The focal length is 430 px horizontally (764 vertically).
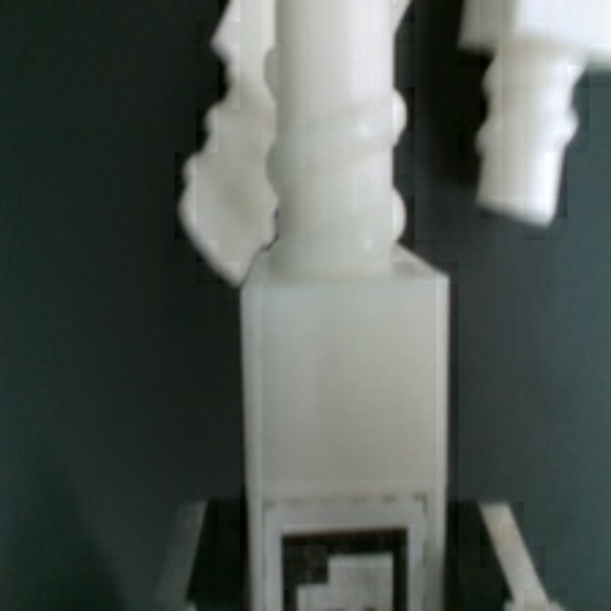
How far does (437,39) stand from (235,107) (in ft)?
0.209

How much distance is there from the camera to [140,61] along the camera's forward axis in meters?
0.123

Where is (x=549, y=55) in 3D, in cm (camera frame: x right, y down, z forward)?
(5.9, -3.4, 10.7)

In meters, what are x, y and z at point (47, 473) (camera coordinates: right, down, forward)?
(-0.083, 0.031, 0.137)

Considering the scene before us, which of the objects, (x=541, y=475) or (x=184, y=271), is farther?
(x=541, y=475)

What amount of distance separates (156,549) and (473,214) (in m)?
0.121

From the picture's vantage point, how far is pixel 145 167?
127 millimetres

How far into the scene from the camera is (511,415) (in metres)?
0.152

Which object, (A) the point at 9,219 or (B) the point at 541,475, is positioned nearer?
(A) the point at 9,219

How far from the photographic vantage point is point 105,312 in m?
0.132

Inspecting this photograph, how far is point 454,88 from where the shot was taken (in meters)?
0.133

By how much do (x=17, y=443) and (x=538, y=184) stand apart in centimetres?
15.9

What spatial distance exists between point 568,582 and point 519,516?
0.028 metres

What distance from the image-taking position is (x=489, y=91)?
120 mm

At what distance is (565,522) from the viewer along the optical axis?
16.1cm

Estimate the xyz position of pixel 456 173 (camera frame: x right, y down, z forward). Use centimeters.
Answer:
(4.7, -2.3, 13.7)

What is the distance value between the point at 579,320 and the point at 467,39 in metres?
0.071

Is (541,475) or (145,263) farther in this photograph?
(541,475)

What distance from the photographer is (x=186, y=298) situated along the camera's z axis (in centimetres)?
13.4

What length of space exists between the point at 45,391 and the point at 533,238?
0.158 meters

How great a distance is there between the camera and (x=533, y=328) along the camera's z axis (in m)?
0.148
